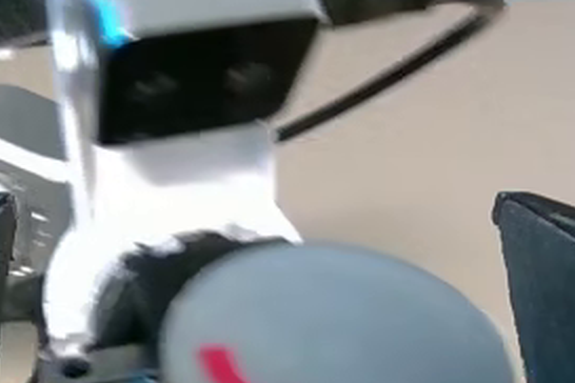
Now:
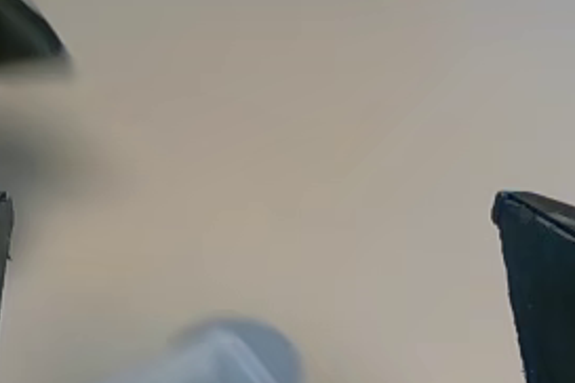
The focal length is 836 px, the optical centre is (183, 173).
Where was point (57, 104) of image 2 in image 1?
[463, 280]
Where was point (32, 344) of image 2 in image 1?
out of view
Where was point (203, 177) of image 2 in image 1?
out of view
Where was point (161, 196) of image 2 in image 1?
out of view
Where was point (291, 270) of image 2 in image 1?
out of view
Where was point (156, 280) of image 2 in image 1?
out of view
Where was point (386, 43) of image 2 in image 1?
out of view
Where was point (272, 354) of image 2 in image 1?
out of view
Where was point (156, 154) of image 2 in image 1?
out of view
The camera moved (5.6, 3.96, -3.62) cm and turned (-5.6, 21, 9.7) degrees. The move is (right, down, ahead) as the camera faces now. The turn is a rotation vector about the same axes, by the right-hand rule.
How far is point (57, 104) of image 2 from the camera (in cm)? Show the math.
Same point in image 1: (463, 280)
Lens distortion: small
With the camera's turn undone = (463, 280) rotated by (5.6, -21, -9.7) degrees = (154, 173)
Parallax in x = 154 − 57 = 97 px
Pixels from centre = 154 − 183 = -29 px
Depth = (focal length × move right − pixels from centre × move ahead) ÷ parallax = (836 × 5.6 − (-29) × (-3.62)) ÷ 97 = (4681.6 − 104.98) ÷ 97 = 4576.62 ÷ 97 = 47.2 cm
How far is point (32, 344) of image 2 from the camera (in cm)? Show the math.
Same point in image 1: out of view, so can't triangulate
Depth ≈ 32.7 cm
